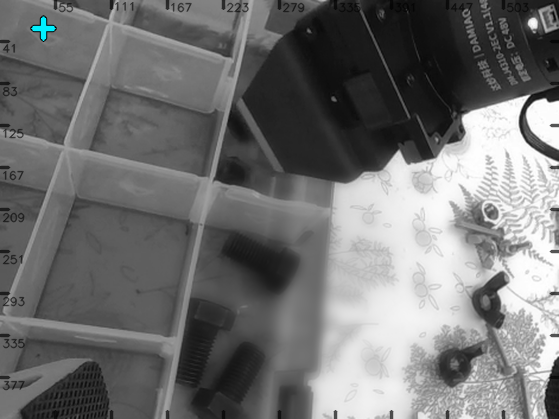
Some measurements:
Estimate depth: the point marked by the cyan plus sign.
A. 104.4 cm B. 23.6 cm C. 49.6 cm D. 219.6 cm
B. 23.6 cm
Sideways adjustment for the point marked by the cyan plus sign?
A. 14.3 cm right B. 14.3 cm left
B. 14.3 cm left
